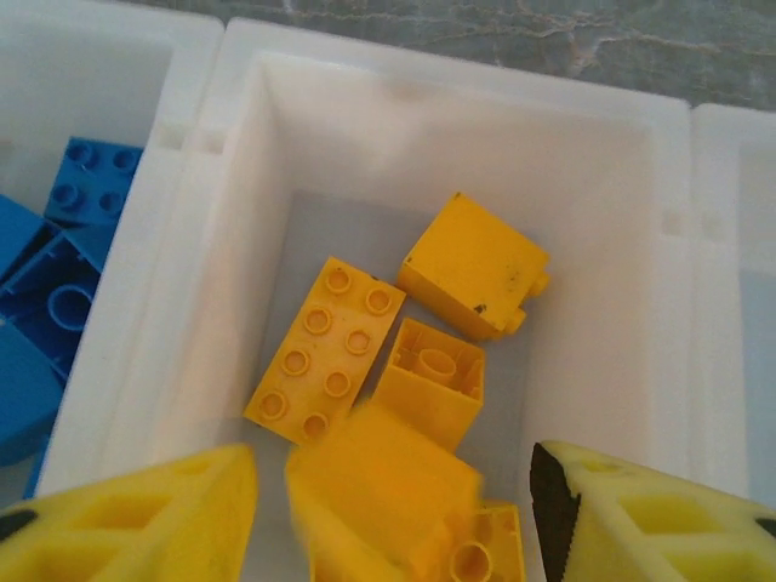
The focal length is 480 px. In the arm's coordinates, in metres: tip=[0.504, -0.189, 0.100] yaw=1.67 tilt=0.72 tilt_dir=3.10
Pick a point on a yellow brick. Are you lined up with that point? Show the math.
Yellow brick: pixel (432, 381)
Going straight down, the gripper lands at: (376, 458)
Offset right in the picture ~ 0.017 m
Offset up in the picture ~ 0.020 m
Picture right, in the arm's axes = (cos(yaw), sin(yaw)) = (cos(1.67), sin(1.67)) = (-0.099, 0.995)
Picture up, in the arm's axes = (-sin(yaw), cos(yaw)) = (-0.995, -0.099)
Move = offset right * picture right + offset up * picture up = 0.017 * (-0.099, 0.995) + 0.020 * (-0.995, -0.099) = (-0.022, 0.015) m
Goal = tip + move = (0.504, -0.189) + (-0.022, 0.015) = (0.482, -0.174) m
Distance to move = sqrt((-0.022)**2 + 0.015**2) = 0.027 m
Lined up (within 0.02 m)? 0.027 >= 0.02, so no
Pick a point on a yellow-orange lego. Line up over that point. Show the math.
Yellow-orange lego: pixel (308, 388)
Going straight down, the gripper lands at: (376, 458)
Offset right in the picture ~ -0.020 m
Offset up in the picture ~ 0.020 m
Picture right, in the arm's axes = (cos(yaw), sin(yaw)) = (cos(1.67), sin(1.67)) = (-0.099, 0.995)
Picture up, in the arm's axes = (-sin(yaw), cos(yaw)) = (-0.995, -0.099)
Move = offset right * picture right + offset up * picture up = -0.020 * (-0.099, 0.995) + 0.020 * (-0.995, -0.099) = (-0.018, -0.022) m
Goal = tip + move = (0.504, -0.189) + (-0.018, -0.022) = (0.486, -0.211) m
Distance to move = sqrt((-0.018)**2 + (-0.022)**2) = 0.028 m
Lined up to begin with (within 0.02 m)? 0.028 >= 0.02, so no
